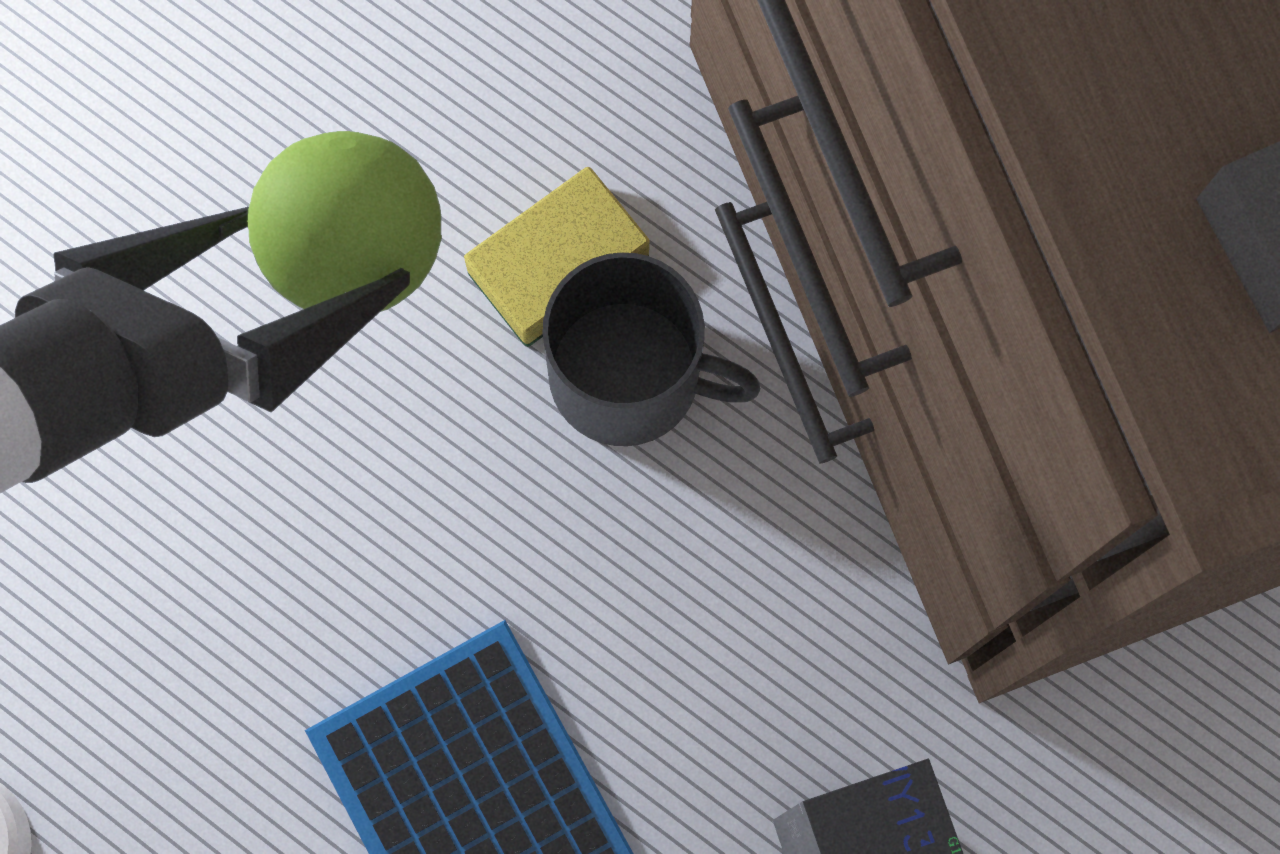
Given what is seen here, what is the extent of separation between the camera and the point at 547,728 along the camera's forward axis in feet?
3.846

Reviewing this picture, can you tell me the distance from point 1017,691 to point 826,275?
0.274m

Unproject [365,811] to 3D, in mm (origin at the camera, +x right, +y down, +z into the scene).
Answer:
(-154, 216, 1158)

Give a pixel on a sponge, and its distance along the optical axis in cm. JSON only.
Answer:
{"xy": [550, 249], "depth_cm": 121.9}

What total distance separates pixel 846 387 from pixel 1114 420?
237 millimetres

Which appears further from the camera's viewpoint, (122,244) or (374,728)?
(374,728)

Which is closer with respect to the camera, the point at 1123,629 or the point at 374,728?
the point at 1123,629

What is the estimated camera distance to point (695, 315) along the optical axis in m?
1.158

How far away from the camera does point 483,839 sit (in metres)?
1.158

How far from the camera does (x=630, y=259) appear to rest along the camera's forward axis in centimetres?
115.7

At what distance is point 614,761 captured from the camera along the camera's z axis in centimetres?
118.2

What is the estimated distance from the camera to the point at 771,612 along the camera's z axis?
47.36 inches

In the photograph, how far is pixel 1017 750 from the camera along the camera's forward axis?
118.6 centimetres

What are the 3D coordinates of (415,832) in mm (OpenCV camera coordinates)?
(-126, 228, 1155)

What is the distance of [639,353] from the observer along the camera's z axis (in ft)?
4.049

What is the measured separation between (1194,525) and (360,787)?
1.903ft

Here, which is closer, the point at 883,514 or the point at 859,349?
the point at 859,349

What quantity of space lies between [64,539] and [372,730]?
21.8 cm
